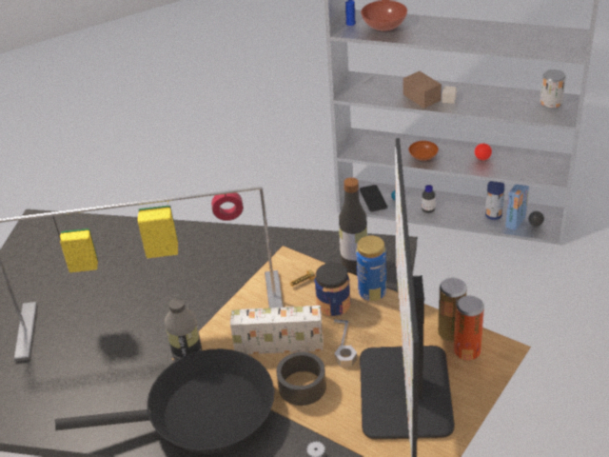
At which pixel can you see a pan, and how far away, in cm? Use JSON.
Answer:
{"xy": [200, 402], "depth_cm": 180.3}

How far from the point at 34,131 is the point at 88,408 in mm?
2596

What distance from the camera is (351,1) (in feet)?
10.221

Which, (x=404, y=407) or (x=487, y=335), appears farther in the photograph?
(x=487, y=335)

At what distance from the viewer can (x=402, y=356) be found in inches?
72.73

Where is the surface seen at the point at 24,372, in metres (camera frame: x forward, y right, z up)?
(1.899, -0.567, -0.292)

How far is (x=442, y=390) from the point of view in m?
1.776

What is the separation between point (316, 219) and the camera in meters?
3.578

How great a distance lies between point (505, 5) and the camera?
4.750 meters

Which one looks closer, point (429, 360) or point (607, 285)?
point (429, 360)

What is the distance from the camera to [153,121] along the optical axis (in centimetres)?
416.6

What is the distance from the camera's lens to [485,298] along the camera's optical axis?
3201 mm

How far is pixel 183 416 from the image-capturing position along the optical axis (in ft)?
5.838

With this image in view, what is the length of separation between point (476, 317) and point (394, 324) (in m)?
0.220

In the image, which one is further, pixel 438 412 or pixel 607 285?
pixel 607 285

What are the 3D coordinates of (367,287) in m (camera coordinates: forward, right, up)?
(1.951, 0.131, -0.122)

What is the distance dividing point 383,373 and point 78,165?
246.5cm

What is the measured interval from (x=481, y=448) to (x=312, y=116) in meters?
1.840
